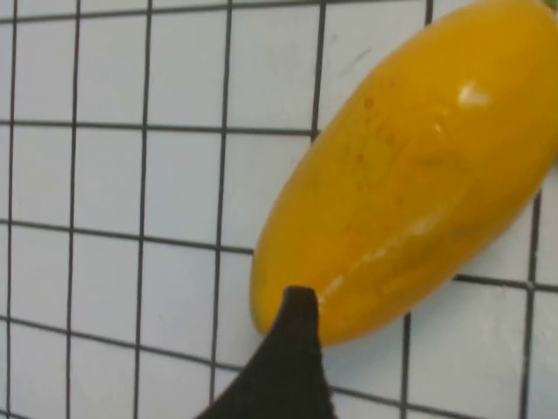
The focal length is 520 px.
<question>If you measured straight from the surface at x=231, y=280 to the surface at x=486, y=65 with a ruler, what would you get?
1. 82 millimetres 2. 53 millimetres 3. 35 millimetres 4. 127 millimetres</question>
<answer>4.</answer>
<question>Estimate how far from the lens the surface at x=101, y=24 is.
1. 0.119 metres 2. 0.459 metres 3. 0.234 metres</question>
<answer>3.</answer>
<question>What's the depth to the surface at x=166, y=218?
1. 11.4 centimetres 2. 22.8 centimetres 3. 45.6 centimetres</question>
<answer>2.</answer>
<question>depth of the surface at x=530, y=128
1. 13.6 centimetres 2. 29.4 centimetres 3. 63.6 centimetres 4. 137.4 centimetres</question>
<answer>1.</answer>
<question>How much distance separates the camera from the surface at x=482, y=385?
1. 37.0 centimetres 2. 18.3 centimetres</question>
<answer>2.</answer>
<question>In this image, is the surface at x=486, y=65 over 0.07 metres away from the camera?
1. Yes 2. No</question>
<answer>1.</answer>
